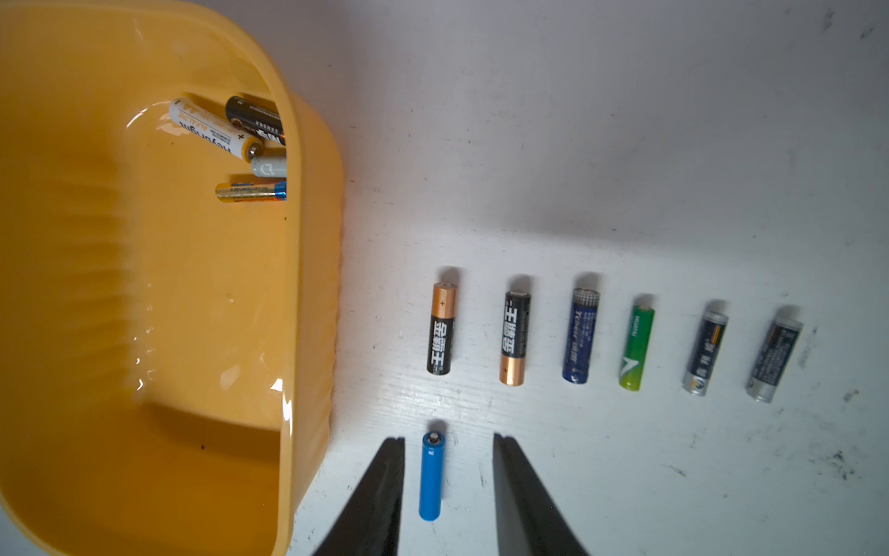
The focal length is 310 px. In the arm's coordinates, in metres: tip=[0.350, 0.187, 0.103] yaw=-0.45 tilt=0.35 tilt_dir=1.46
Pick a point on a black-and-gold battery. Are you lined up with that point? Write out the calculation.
Black-and-gold battery: at (442, 290)
Going straight down, the gripper lands at: (463, 346)
Offset right in the picture: about -0.010 m
Offset up in the picture: about 0.033 m
Picture right, in the arm's axes = (cos(yaw), sin(yaw)) = (cos(-0.45), sin(-0.45)) = (0.900, -0.435)
Picture up, in the arm's axes = (-sin(yaw), cos(yaw)) = (0.435, 0.900)
Move = offset right * picture right + offset up * picture up = -0.010 * (0.900, -0.435) + 0.033 * (0.435, 0.900) = (0.005, 0.034) m
Goal = tip + move = (0.350, 0.187) + (0.005, 0.034) = (0.355, 0.221) m
Distance to move = sqrt(0.005^2 + 0.034^2) = 0.034 m
Lined up (within 0.02 m)? 0.034 >= 0.02, so no
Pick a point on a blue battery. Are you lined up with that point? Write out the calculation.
Blue battery: at (433, 441)
Going straight down, the gripper lands at: (463, 346)
Offset right in the picture: about -0.016 m
Offset up in the picture: about -0.053 m
Picture right, in the arm's axes = (cos(yaw), sin(yaw)) = (cos(-0.45), sin(-0.45)) = (0.900, -0.435)
Picture up, in the arm's axes = (-sin(yaw), cos(yaw)) = (0.435, 0.900)
Move = offset right * picture right + offset up * picture up = -0.016 * (0.900, -0.435) + (-0.053) * (0.435, 0.900) = (-0.037, -0.041) m
Goal = tip + move = (0.350, 0.187) + (-0.037, -0.041) = (0.313, 0.146) m
Distance to move = sqrt((-0.037)^2 + (-0.041)^2) = 0.055 m
Lined up (within 0.02 m)? 0.055 >= 0.02, so no
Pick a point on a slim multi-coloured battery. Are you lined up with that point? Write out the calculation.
Slim multi-coloured battery: at (785, 329)
Going straight down, the gripper lands at: (463, 346)
Offset right in the picture: about 0.163 m
Offset up in the picture: about 0.019 m
Picture right, in the arm's axes = (cos(yaw), sin(yaw)) = (cos(-0.45), sin(-0.45)) = (0.900, -0.435)
Picture up, in the arm's axes = (-sin(yaw), cos(yaw)) = (0.435, 0.900)
Move = offset right * picture right + offset up * picture up = 0.163 * (0.900, -0.435) + 0.019 * (0.435, 0.900) = (0.155, -0.054) m
Goal = tip + move = (0.350, 0.187) + (0.155, -0.054) = (0.505, 0.133) m
Distance to move = sqrt(0.155^2 + (-0.054)^2) = 0.164 m
Lined up (within 0.02 m)? 0.164 >= 0.02, so no
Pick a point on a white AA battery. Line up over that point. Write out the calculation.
White AA battery: at (211, 128)
Going straight down, the gripper lands at: (463, 346)
Offset right in the picture: about -0.136 m
Offset up in the picture: about 0.112 m
Picture right, in the arm's axes = (cos(yaw), sin(yaw)) = (cos(-0.45), sin(-0.45)) = (0.900, -0.435)
Picture up, in the arm's axes = (-sin(yaw), cos(yaw)) = (0.435, 0.900)
Move = offset right * picture right + offset up * picture up = -0.136 * (0.900, -0.435) + 0.112 * (0.435, 0.900) = (-0.074, 0.160) m
Goal = tip + move = (0.350, 0.187) + (-0.074, 0.160) = (0.276, 0.347) m
Distance to move = sqrt((-0.074)^2 + 0.160^2) = 0.176 m
Lined up before moving (within 0.02 m)? 0.176 >= 0.02, so no
